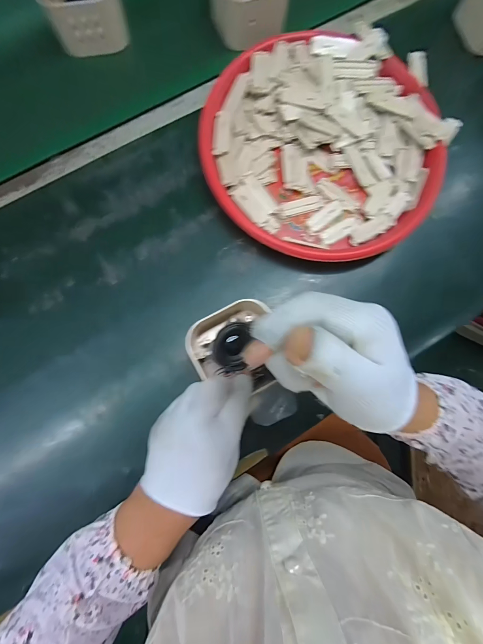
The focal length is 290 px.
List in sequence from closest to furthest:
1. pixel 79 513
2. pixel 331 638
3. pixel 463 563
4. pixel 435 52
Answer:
pixel 331 638 → pixel 463 563 → pixel 79 513 → pixel 435 52

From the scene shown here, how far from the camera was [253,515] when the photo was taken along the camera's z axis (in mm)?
254

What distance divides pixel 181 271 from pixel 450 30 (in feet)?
1.754

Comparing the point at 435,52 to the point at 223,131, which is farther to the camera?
the point at 435,52

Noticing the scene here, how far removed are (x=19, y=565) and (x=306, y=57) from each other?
26.21 inches

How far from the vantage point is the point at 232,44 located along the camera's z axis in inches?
15.65

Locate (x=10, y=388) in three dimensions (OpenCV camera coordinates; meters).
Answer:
(-0.263, 0.075, 0.328)

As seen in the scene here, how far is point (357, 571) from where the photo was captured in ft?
0.643

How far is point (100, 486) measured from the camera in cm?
31.9

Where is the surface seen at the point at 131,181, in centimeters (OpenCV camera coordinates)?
(-13.4, -17.2, 35.4)

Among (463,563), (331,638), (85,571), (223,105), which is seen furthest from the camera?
(223,105)

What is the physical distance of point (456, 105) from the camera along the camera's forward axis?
1.389 feet

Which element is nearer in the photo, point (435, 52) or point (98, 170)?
point (98, 170)

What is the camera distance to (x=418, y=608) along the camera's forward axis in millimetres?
170

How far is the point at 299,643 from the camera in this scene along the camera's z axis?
0.162m

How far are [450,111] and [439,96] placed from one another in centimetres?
3.3

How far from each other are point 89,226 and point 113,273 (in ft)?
0.212

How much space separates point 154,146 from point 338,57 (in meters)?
0.257

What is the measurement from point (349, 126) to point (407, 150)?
0.079 metres

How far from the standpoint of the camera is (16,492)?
31.6 centimetres

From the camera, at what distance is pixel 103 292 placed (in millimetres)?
340

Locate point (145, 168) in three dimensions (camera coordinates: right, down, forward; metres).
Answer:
(-0.118, -0.189, 0.355)

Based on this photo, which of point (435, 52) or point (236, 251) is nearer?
point (236, 251)
